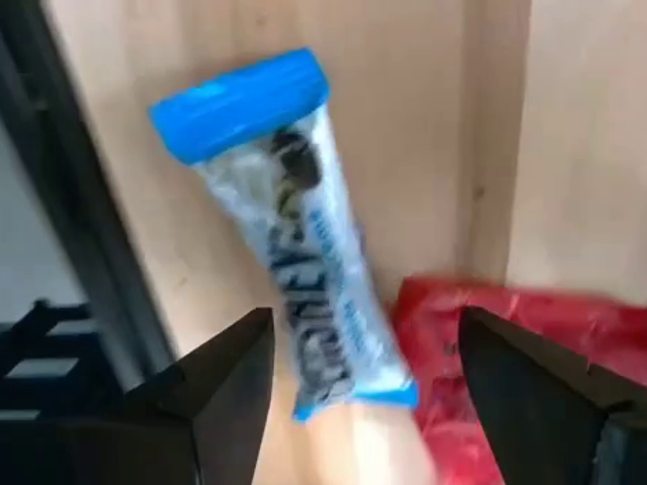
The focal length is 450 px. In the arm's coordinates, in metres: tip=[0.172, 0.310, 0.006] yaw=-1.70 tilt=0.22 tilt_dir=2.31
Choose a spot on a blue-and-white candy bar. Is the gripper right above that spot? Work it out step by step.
Blue-and-white candy bar: at (296, 263)
Going straight down, the gripper lands at: (374, 325)
Gap right in the image: about -0.018 m
Gap up in the image: about 0.019 m
Image right, in the arm's axes = (cos(yaw), sin(yaw)) = (cos(-1.70), sin(-1.70)) = (-0.129, -0.992)
Image up, in the arm's axes = (-sin(yaw), cos(yaw)) = (0.992, -0.129)
Move = gap right * image right + gap up * image up = -0.018 * (-0.129, -0.992) + 0.019 * (0.992, -0.129) = (0.021, 0.015) m
Goal = tip + move = (0.172, 0.310) + (0.021, 0.015) = (0.193, 0.325) m
Length of the move = sqrt(0.021^2 + 0.015^2) = 0.026 m
Lined up (within 0.02 m)? 0.026 >= 0.02, so no
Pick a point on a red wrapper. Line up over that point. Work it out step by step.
Red wrapper: at (585, 326)
Going straight down, the gripper lands at: (374, 325)
Gap right in the image: about 0.054 m
Gap up in the image: about -0.003 m
Image right, in the arm's axes = (cos(yaw), sin(yaw)) = (cos(-1.70), sin(-1.70)) = (-0.129, -0.992)
Image up, in the arm's axes = (-sin(yaw), cos(yaw)) = (0.992, -0.129)
Move = gap right * image right + gap up * image up = 0.054 * (-0.129, -0.992) + (-0.003) * (0.992, -0.129) = (-0.010, -0.053) m
Goal = tip + move = (0.172, 0.310) + (-0.010, -0.053) = (0.162, 0.257) m
Length of the move = sqrt((-0.010)^2 + (-0.053)^2) = 0.054 m
Lined up before moving (within 0.02 m)? 0.054 >= 0.02, so no
